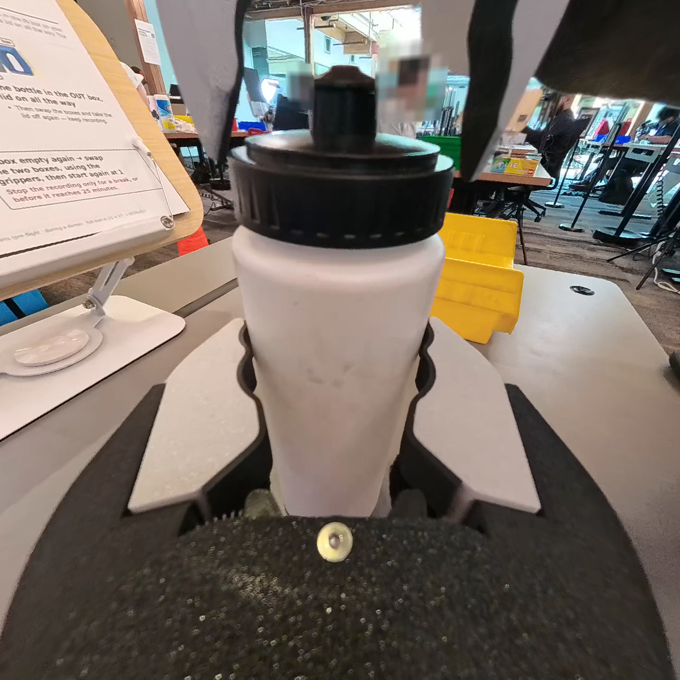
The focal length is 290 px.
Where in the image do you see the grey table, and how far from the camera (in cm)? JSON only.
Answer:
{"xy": [572, 351], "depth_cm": 35.1}

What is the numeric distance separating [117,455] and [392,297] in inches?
3.06

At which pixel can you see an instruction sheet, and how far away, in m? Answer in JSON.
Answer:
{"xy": [70, 146], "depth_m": 0.243}

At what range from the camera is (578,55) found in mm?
173

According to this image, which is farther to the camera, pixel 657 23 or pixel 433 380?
pixel 657 23

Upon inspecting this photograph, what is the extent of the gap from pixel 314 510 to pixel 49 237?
0.27 metres

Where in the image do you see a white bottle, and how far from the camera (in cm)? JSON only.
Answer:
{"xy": [338, 351], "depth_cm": 8.9}

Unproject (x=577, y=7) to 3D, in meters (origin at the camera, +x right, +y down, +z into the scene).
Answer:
(0.130, -0.181, 0.158)

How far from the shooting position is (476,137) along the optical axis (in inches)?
4.07

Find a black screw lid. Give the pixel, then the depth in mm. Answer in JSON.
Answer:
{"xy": [341, 191], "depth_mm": 64}

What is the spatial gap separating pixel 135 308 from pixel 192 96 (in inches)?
15.59

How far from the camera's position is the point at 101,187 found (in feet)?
0.84

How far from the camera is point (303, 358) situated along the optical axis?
3.64 inches

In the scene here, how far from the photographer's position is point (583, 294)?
0.48m

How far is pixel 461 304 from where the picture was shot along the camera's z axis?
1.095 ft

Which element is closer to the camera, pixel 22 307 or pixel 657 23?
pixel 657 23

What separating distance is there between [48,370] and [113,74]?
299 millimetres

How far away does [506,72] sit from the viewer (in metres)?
0.09

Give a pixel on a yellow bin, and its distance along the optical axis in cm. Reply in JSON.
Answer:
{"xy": [479, 280], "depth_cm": 30.8}

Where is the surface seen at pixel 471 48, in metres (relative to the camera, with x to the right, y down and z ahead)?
(0.043, -0.094, 0.094)

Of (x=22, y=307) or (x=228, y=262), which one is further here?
(x=22, y=307)

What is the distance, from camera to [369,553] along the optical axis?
0.155 feet
